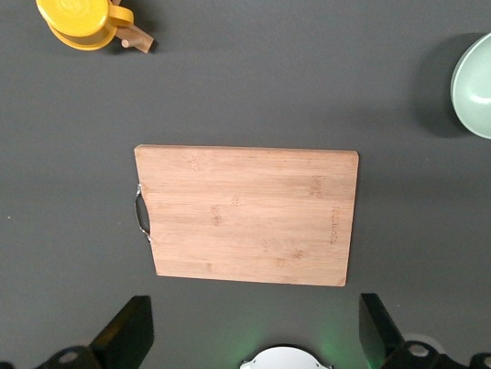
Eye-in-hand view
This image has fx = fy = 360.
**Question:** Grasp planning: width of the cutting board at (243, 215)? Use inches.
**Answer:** Roughly 12.8 in.

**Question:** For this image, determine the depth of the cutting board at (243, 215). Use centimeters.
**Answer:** 55.9 cm.

